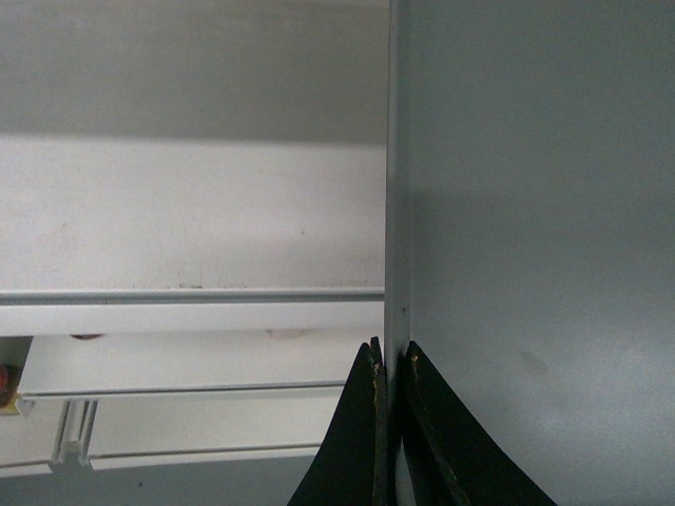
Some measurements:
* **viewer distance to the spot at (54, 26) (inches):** 15.6
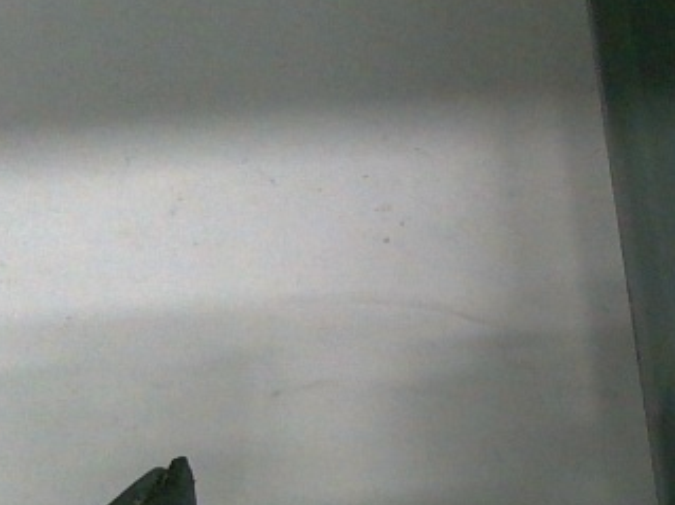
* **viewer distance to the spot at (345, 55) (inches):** 5.9
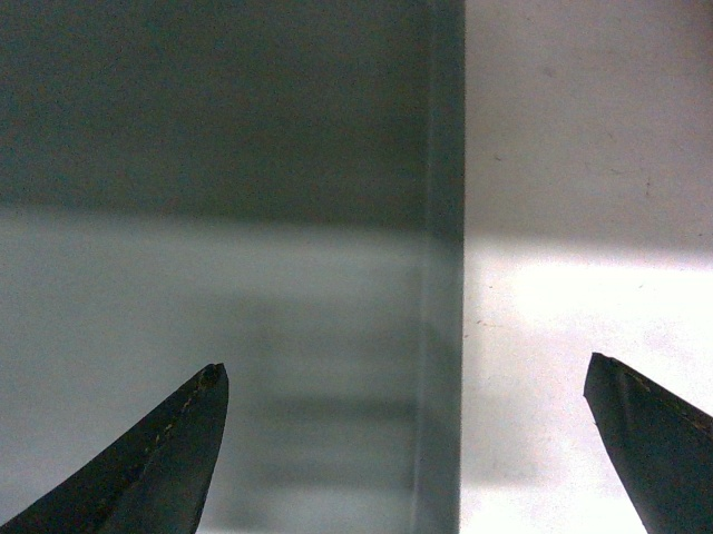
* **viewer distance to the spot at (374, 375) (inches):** 5.3
